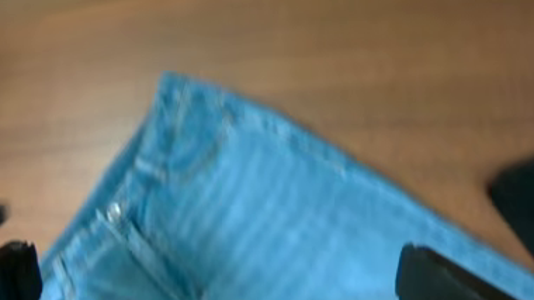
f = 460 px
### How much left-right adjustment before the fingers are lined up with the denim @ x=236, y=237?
Estimate: 18 mm to the right.

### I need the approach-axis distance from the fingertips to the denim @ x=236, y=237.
303 mm or so.

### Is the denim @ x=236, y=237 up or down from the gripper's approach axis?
You'd move down.

